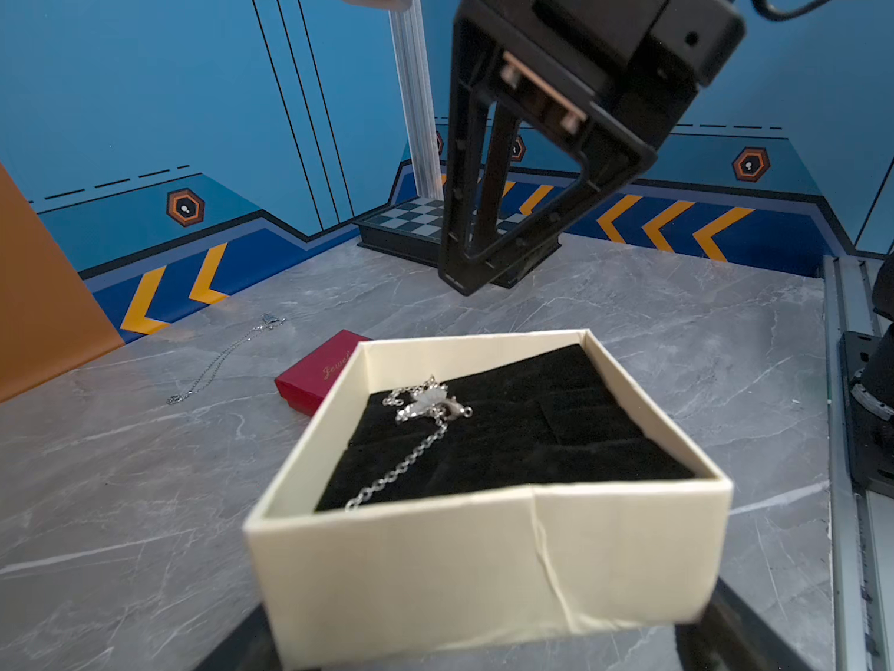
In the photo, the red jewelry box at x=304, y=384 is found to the left of the gripper.
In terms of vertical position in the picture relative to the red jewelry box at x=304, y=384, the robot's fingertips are further down.
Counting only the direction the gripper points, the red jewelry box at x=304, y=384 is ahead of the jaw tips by 23 centimeters.
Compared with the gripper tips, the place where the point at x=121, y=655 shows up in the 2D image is lower.
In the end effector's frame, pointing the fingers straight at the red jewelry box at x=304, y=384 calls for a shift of 17 centimeters to the left and 10 centimeters down.
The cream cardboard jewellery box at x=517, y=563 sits 4 centimeters from the gripper's fingertips.
